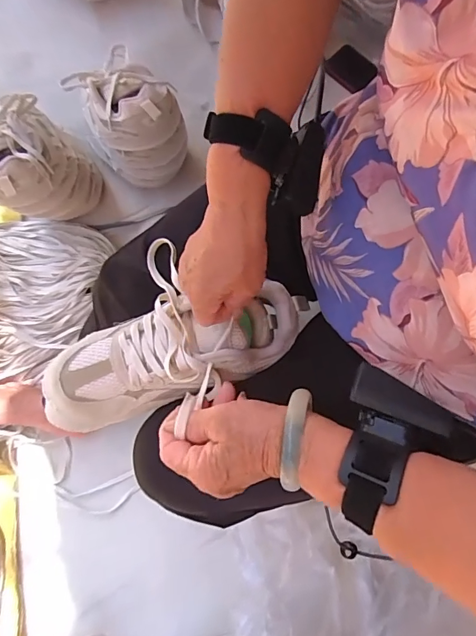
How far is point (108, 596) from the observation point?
0.765m

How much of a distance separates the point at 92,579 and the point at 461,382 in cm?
71.6

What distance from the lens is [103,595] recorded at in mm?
765

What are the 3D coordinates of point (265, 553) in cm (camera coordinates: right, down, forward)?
(4.3, 31.4, 62.9)

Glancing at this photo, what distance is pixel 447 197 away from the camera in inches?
8.06

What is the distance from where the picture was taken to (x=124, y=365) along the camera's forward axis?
0.407 metres

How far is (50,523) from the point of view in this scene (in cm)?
78.3

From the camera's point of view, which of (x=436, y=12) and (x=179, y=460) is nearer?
(x=436, y=12)

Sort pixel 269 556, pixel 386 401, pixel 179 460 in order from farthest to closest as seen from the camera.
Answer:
1. pixel 269 556
2. pixel 179 460
3. pixel 386 401

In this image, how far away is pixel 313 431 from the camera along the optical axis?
0.290 m

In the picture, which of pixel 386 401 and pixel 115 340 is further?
pixel 115 340

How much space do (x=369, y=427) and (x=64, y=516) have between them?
2.168 ft

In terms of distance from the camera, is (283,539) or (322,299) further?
(283,539)

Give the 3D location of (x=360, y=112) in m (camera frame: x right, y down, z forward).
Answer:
(0.095, -0.159, 0.299)

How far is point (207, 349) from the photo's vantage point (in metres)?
0.397

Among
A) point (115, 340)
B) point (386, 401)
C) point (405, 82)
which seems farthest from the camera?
point (115, 340)

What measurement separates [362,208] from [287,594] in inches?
22.42

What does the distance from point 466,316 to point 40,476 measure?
778mm

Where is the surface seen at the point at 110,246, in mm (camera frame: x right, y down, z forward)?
(-231, -137, 789)

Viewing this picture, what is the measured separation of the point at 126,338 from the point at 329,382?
209 millimetres

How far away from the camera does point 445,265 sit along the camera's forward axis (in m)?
0.219

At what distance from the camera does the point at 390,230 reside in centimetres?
27.8

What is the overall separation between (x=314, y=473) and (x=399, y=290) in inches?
5.14
